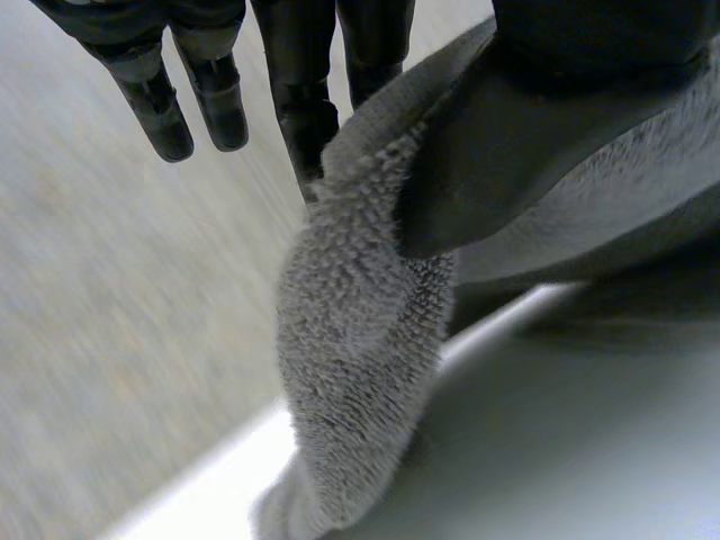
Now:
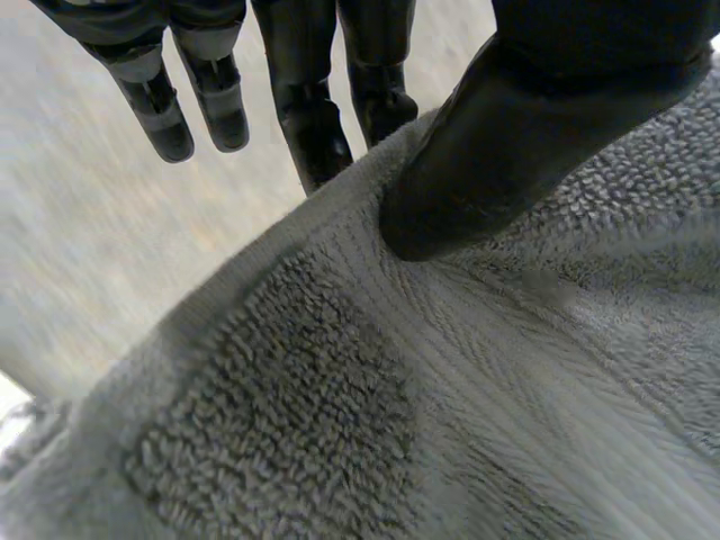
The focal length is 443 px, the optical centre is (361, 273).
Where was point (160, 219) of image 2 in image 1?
[81, 365]
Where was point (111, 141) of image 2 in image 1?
[47, 296]
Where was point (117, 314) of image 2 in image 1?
[22, 456]
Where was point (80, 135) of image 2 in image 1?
[19, 291]
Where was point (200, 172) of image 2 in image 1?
[125, 323]
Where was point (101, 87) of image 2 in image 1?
[46, 252]
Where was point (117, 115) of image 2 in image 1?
[56, 274]
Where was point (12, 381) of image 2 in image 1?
out of view
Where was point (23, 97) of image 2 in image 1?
out of view
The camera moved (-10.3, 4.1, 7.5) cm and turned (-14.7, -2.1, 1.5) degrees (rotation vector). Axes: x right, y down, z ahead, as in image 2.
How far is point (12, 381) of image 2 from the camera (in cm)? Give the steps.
Same point in image 1: out of view, so can't triangulate
Estimated depth ≈ 47.9 cm
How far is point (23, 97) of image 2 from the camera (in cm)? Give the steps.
Same point in image 1: out of view, so can't triangulate
Estimated depth ≈ 44.4 cm
